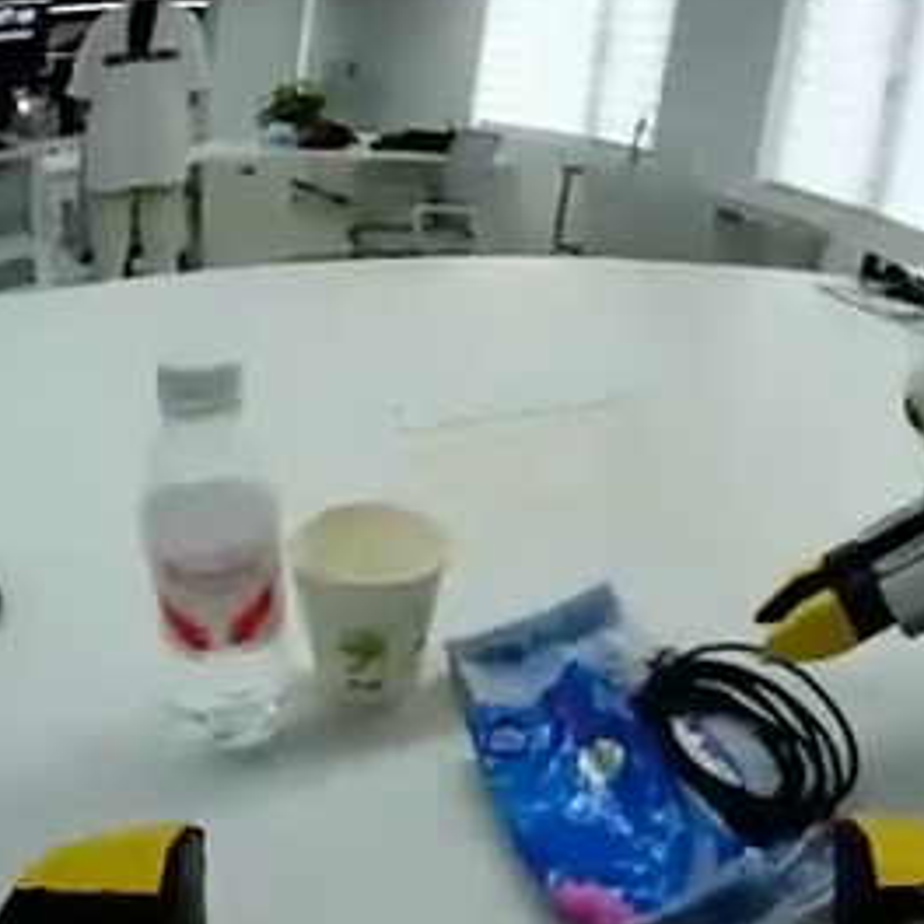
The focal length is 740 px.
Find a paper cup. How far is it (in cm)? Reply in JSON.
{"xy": [365, 561], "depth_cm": 32.7}
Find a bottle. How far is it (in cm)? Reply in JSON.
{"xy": [208, 495], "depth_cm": 25.0}
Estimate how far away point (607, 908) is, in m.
0.24
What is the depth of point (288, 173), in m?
3.08
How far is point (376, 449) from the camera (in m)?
0.58
